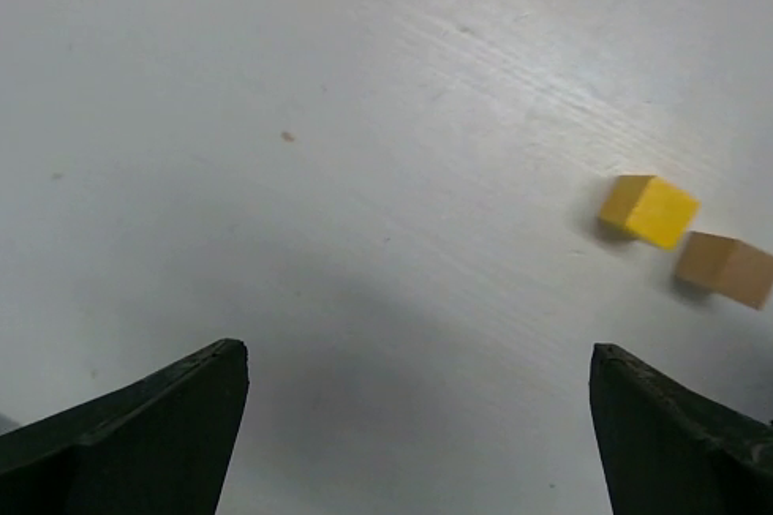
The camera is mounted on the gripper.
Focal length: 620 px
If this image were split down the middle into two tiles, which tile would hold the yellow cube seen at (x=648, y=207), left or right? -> Right
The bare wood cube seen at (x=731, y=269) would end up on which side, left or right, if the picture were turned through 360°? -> Right
